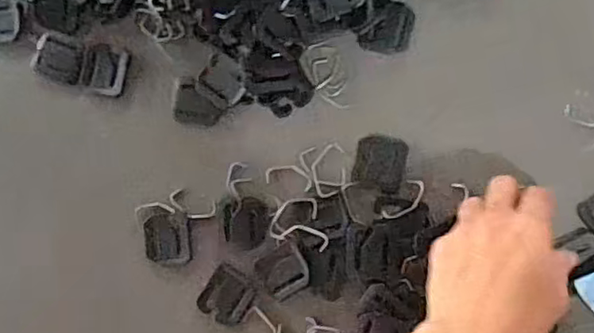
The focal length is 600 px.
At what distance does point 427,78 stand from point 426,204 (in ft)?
0.299

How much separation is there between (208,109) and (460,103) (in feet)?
0.600

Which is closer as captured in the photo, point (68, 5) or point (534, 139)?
point (534, 139)

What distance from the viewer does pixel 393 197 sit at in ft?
1.397

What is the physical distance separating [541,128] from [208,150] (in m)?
0.238

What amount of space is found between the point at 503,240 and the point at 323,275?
5.48 inches

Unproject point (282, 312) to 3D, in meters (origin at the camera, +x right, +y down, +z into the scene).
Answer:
(-0.010, 0.104, 0.429)

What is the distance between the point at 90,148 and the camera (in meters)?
0.467

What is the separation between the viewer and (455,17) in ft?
1.413

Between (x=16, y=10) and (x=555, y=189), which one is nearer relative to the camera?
(x=555, y=189)

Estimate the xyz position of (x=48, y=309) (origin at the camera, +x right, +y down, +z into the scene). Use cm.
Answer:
(-18.7, 10.8, 45.6)

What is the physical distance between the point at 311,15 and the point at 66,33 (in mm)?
193

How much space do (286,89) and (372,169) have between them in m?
0.085

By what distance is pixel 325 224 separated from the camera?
16.86 inches

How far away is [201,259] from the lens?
0.440 meters

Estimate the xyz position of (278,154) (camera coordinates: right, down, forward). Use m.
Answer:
(-0.014, -0.009, 0.440)

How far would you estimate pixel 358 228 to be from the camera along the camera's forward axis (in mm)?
423

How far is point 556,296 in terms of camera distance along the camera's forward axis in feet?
1.091

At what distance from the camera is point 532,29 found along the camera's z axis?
0.424 metres

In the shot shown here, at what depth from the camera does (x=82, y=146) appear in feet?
1.537
